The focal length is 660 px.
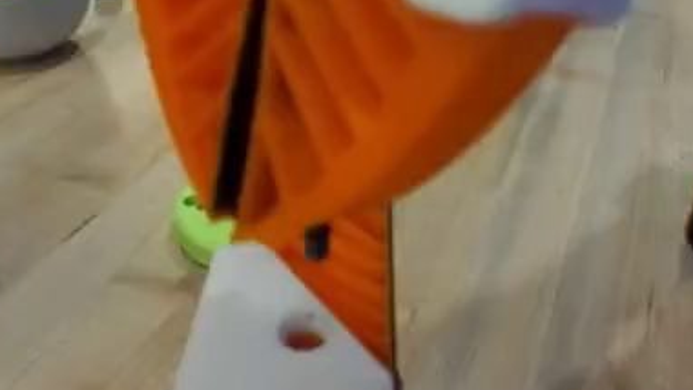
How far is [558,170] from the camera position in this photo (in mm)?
487

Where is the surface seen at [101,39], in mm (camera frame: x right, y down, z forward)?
(-226, -144, 624)

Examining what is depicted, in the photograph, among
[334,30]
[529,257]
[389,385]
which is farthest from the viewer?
[529,257]

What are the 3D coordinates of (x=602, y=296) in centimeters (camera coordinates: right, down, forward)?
(15.2, 6.0, 38.8)

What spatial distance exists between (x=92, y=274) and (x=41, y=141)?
15.3 centimetres

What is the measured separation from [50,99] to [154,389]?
0.300 meters

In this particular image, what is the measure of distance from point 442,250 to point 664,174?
202 millimetres

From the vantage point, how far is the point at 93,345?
35.1cm

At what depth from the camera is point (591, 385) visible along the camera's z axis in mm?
339

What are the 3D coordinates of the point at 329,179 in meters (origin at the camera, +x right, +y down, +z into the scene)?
(-0.003, -0.003, 0.107)

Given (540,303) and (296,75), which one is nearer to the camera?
(296,75)

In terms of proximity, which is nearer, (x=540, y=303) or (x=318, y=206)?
(x=318, y=206)

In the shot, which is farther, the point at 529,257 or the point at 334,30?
the point at 529,257

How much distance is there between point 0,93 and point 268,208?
501mm

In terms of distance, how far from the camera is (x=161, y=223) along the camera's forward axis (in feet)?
1.398

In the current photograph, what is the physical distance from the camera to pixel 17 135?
49.7cm

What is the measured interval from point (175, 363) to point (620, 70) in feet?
1.600

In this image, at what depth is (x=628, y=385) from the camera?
33.9 cm

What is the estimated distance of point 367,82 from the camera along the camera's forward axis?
9.7cm

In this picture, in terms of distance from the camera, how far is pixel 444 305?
0.379 meters

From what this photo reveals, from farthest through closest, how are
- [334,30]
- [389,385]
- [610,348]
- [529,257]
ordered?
[529,257]
[610,348]
[389,385]
[334,30]

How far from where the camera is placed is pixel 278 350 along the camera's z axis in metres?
0.133
